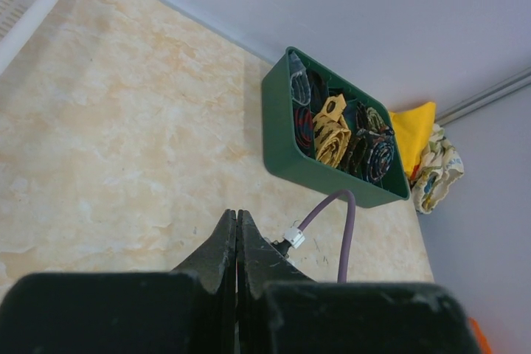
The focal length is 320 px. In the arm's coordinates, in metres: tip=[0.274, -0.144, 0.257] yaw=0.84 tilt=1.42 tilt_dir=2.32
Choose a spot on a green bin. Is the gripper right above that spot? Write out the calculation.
Green bin: pixel (289, 164)
Spot straight below the gripper: (103, 294)
Offset right in the image ≈ 0.221 m
Offset up in the image ≈ 0.207 m
Image right, in the arm's axes = (cos(yaw), sin(yaw)) = (cos(0.84), sin(0.84)) = (0.667, 0.745)
Image up, in the arm's axes = (-sin(yaw), cos(yaw)) = (-0.745, 0.667)
Move = offset right × image right + offset up × image up = 0.221 × (0.667, 0.745) + 0.207 × (-0.745, 0.667) = (-0.007, 0.303) m
New position = tip + move = (0.274, -0.144) + (-0.007, 0.303) = (0.267, 0.159) m
Distance to move = √((-0.007)² + 0.303²) = 0.303 m
Lined up (within 0.02 m)? 0.303 ≥ 0.02, so no
